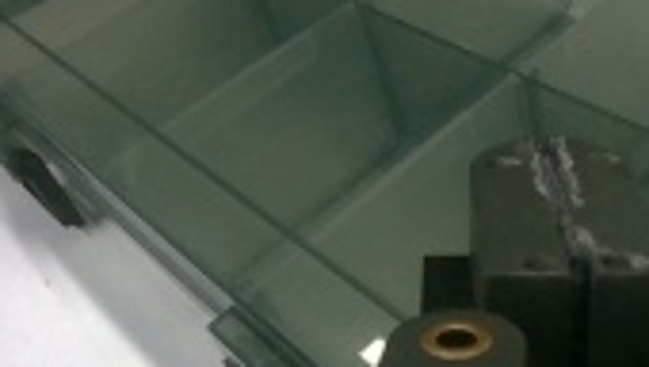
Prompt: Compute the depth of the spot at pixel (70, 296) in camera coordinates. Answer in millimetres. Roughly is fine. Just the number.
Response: 205

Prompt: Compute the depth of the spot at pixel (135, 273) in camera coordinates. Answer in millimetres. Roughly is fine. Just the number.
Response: 204

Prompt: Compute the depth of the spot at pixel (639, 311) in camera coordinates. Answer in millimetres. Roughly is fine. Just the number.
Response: 75

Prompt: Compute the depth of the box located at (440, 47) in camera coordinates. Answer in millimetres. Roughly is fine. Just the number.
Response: 165

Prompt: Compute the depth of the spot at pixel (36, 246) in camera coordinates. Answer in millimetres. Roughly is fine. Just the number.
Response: 222

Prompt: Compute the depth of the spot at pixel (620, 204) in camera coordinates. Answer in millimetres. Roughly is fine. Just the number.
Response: 89

